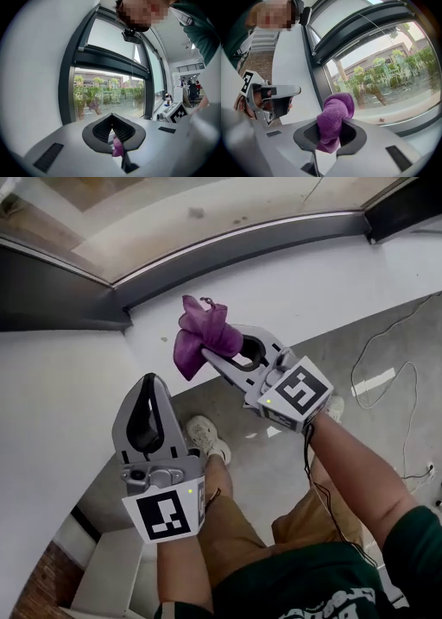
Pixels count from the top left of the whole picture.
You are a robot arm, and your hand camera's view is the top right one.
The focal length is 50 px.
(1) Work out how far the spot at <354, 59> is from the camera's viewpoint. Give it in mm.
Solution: 288
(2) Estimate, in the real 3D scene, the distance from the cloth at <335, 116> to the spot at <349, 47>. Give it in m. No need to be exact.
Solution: 0.39
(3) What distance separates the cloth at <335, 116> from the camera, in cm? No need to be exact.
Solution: 7
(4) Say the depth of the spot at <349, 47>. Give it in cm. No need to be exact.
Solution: 28
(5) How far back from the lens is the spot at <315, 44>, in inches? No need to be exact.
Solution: 15
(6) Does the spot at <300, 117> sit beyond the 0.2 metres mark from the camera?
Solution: yes
